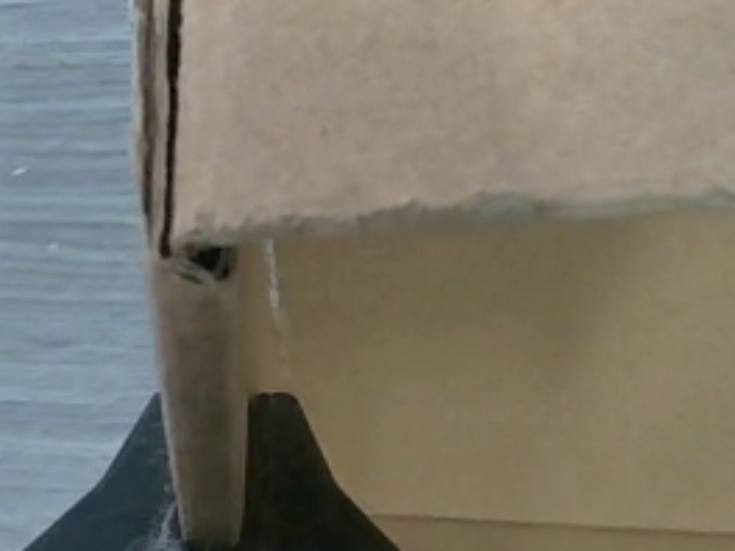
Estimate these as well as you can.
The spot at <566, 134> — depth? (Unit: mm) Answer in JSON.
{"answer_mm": 70}
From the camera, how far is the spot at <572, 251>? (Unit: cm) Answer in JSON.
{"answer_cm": 17}
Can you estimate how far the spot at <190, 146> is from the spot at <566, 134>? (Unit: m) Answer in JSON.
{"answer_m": 0.02}
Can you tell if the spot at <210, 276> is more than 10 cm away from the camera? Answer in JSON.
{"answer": false}
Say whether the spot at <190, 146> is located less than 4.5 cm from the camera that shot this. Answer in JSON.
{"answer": false}
